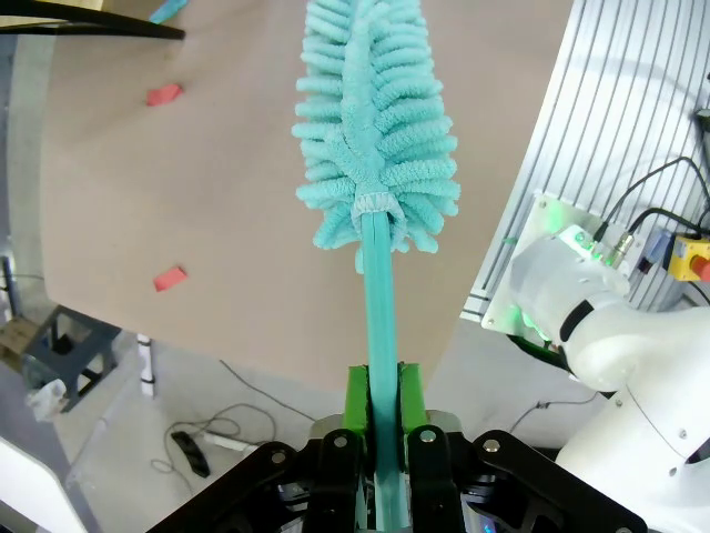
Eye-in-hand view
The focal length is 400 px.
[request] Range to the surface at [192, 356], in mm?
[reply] 1616 millimeters
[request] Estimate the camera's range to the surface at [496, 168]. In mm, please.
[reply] 412 millimeters
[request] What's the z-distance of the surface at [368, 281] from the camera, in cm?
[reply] 13.6 centimeters
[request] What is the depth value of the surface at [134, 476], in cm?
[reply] 207.0 centimeters
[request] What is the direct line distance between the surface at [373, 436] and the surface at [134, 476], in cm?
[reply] 272.7 centimeters
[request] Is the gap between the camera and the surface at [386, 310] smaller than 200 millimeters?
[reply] yep
